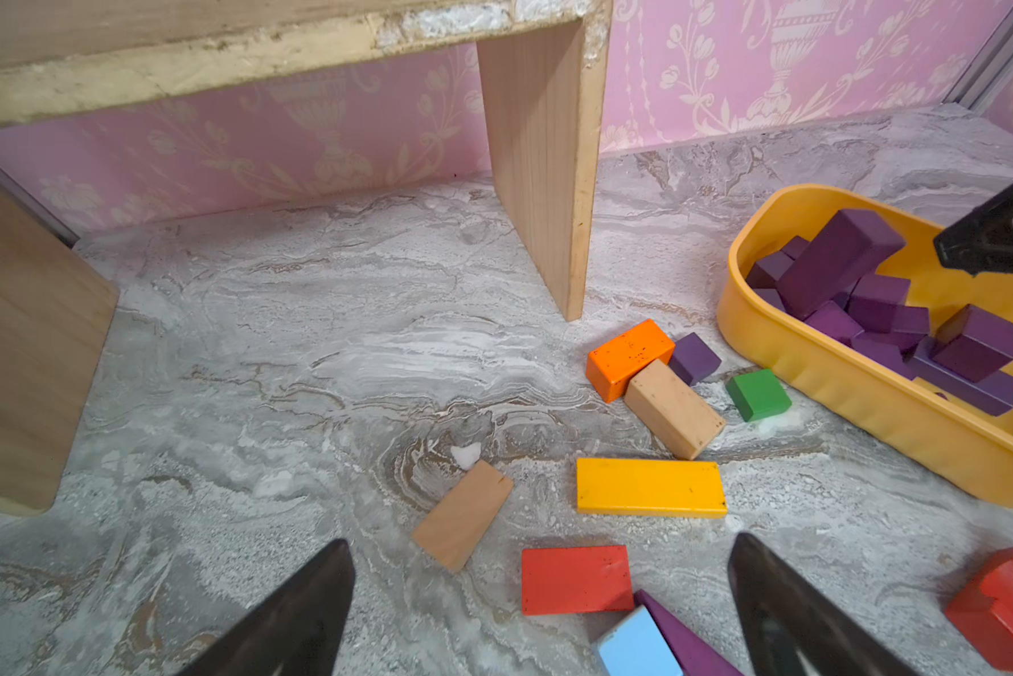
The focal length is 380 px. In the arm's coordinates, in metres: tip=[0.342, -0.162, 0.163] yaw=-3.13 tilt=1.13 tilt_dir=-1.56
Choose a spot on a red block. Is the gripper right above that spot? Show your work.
Red block: at (577, 579)
Spot straight below the gripper: (539, 607)
Error right in the picture ≈ 0.021 m
Error up in the picture ≈ 0.012 m
Picture right, in the arm's axes = (cos(yaw), sin(yaw)) = (cos(-3.13), sin(-3.13)) = (-1.000, -0.012)
Picture up, in the arm's axes = (-sin(yaw), cos(yaw)) = (0.012, -1.000)
Move = error right * picture right + error up * picture up = 0.021 * (-1.000, -0.012) + 0.012 * (0.012, -1.000) = (-0.021, -0.012) m
New position = tip + move = (0.342, -0.162) + (-0.021, -0.012) = (0.321, -0.174) m
Distance to move = sqrt((-0.021)^2 + (-0.012)^2) = 0.024 m
Lined up (within 0.02 m)? 0.024 >= 0.02, so no
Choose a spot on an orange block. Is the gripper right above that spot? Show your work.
Orange block: at (628, 355)
Spot straight below the gripper: (539, 607)
Error right in the picture ≈ 0.063 m
Error up in the picture ≈ 0.140 m
Picture right, in the arm's axes = (cos(yaw), sin(yaw)) = (cos(-3.13), sin(-3.13)) = (-1.000, -0.012)
Picture up, in the arm's axes = (-sin(yaw), cos(yaw)) = (0.012, -1.000)
Move = error right * picture right + error up * picture up = 0.063 * (-1.000, -0.012) + 0.140 * (0.012, -1.000) = (-0.061, -0.141) m
New position = tip + move = (0.342, -0.162) + (-0.061, -0.141) = (0.281, -0.303) m
Distance to move = sqrt((-0.061)^2 + (-0.141)^2) = 0.154 m
Lined up (within 0.02 m)? 0.154 >= 0.02, so no
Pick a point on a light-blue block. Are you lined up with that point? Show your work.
Light-blue block: at (637, 654)
Spot straight below the gripper: (539, 607)
Error right in the picture ≈ 0.047 m
Error up in the picture ≈ -0.019 m
Picture right, in the arm's axes = (cos(yaw), sin(yaw)) = (cos(-3.13), sin(-3.13)) = (-1.000, -0.012)
Picture up, in the arm's axes = (-sin(yaw), cos(yaw)) = (0.012, -1.000)
Move = error right * picture right + error up * picture up = 0.047 * (-1.000, -0.012) + (-0.019) * (0.012, -1.000) = (-0.047, 0.018) m
New position = tip + move = (0.342, -0.162) + (-0.047, 0.018) = (0.295, -0.144) m
Distance to move = sqrt((-0.047)^2 + 0.018^2) = 0.050 m
Lined up (within 0.02 m)? 0.050 >= 0.02, so no
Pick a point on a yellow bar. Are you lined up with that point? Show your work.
Yellow bar: at (651, 486)
Spot straight below the gripper: (539, 607)
Error right in the picture ≈ 0.070 m
Error up in the picture ≈ 0.058 m
Picture right, in the arm's axes = (cos(yaw), sin(yaw)) = (cos(-3.13), sin(-3.13)) = (-1.000, -0.012)
Picture up, in the arm's axes = (-sin(yaw), cos(yaw)) = (0.012, -1.000)
Move = error right * picture right + error up * picture up = 0.070 * (-1.000, -0.012) + 0.058 * (0.012, -1.000) = (-0.069, -0.059) m
New position = tip + move = (0.342, -0.162) + (-0.069, -0.059) = (0.273, -0.221) m
Distance to move = sqrt((-0.069)^2 + (-0.059)^2) = 0.091 m
Lined up (within 0.02 m)? 0.091 >= 0.02, so no
